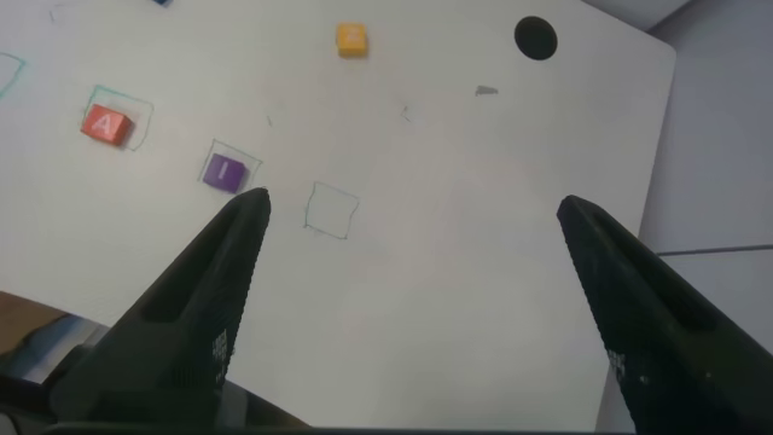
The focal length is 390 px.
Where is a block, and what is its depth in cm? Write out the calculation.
Position in the image: (105, 125)
Endpoints: (100, 141), (112, 110)
Size in the image = √((112 − 100)² + (141 − 110)²) = 33 px
True size ≈ 3.1 cm
Distance = focal length × true size / size in the image = 390 × 3.1 / 33 = 36.6 cm
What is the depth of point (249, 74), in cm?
41.4
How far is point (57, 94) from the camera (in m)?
0.38
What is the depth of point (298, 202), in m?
0.41
